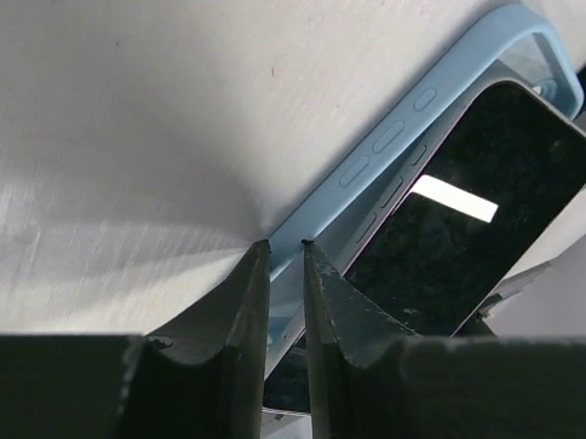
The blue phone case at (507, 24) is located 3.6 inches from the end effector's fingertips.
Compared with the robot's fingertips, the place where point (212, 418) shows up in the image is lower.
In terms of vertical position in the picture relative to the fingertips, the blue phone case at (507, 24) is further up.
